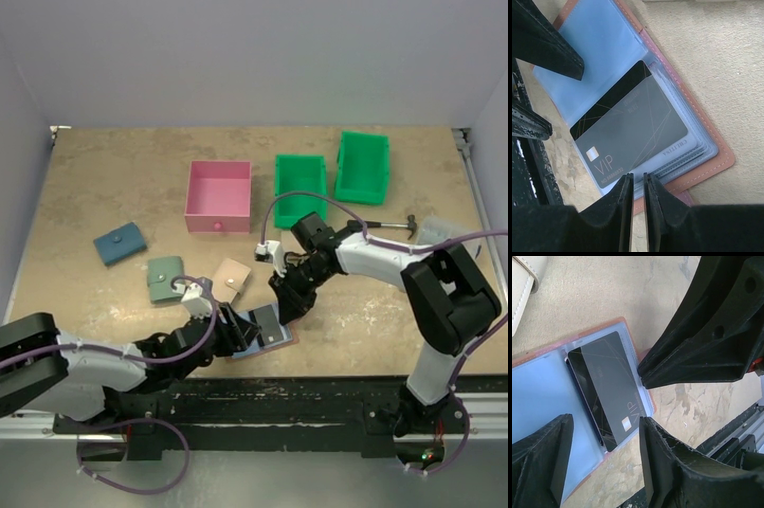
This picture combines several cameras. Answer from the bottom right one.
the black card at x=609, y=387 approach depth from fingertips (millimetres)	38
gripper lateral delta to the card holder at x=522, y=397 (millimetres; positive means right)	-50
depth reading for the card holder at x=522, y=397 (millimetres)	137
